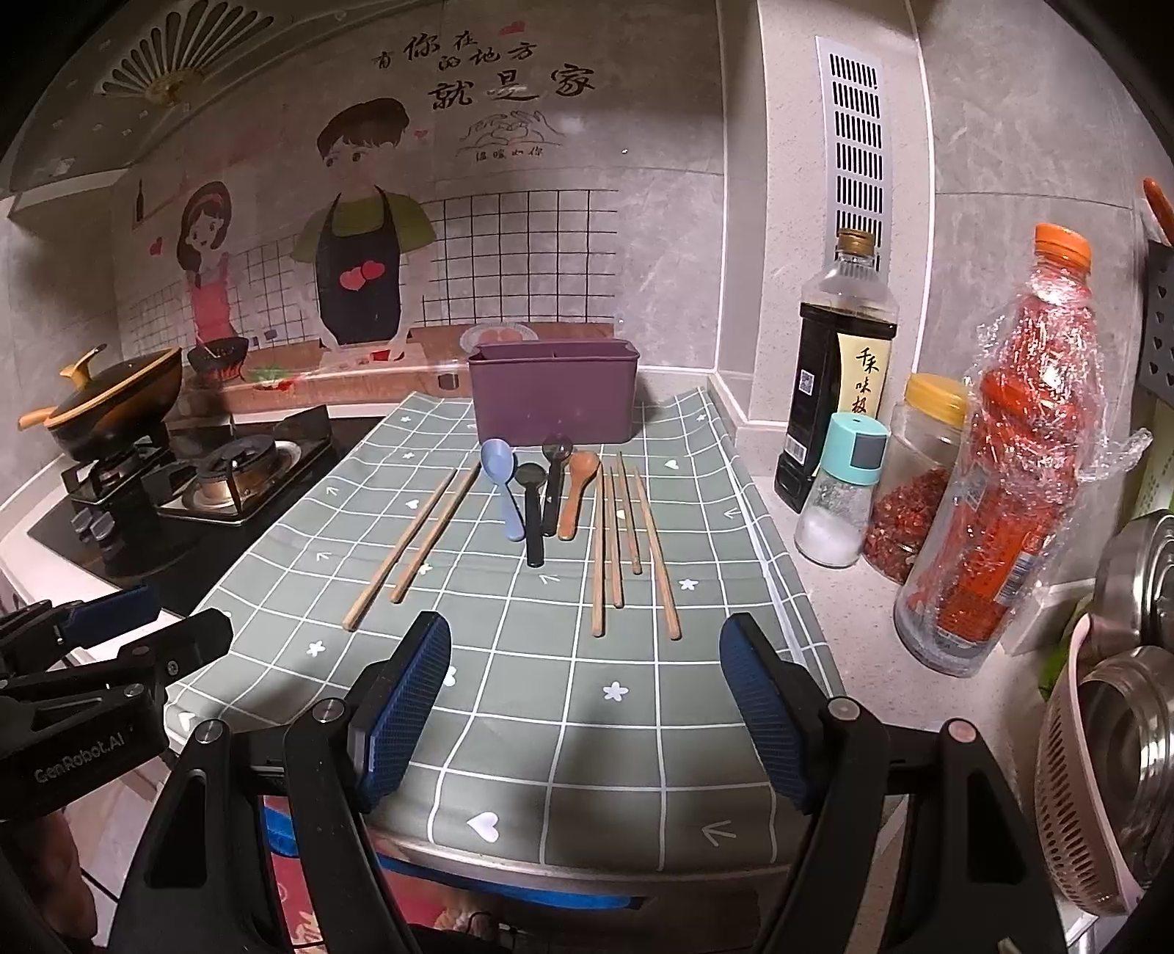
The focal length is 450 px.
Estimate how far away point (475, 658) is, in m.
0.25
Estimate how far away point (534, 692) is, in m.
0.23
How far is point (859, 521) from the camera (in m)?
0.30
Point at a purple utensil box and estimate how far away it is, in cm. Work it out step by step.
Location: (536, 392)
Opposite edges: (472, 394), (634, 391)
Apparent size = √((634 − 472)² + (394 − 391)²) = 162 px
Physical size ≈ 17.9 cm
Depth = focal length × physical size / apparent size = 450 × 17.9 / 162 = 49.7 cm
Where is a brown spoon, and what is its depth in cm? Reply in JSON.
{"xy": [580, 465], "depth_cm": 45.2}
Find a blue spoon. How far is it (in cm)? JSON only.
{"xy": [499, 461], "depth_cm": 44.8}
